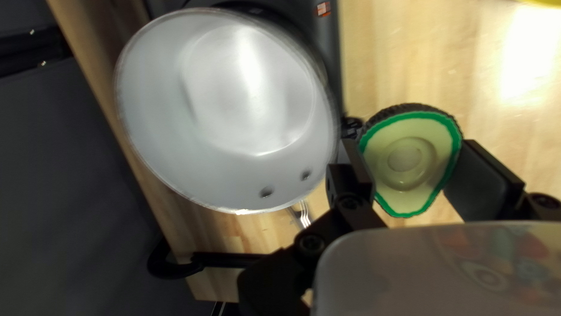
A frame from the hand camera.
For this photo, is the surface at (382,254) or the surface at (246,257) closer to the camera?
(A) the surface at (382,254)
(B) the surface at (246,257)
(A)
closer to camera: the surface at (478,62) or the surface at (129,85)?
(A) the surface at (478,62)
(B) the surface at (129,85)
(B)
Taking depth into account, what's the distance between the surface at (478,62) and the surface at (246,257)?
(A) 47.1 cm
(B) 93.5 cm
(A)
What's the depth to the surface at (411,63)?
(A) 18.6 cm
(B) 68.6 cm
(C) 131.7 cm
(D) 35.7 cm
(D)
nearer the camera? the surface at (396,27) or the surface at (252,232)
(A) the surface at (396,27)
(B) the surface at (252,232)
(A)
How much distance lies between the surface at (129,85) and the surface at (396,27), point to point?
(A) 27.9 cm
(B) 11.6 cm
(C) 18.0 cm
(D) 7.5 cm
(A)
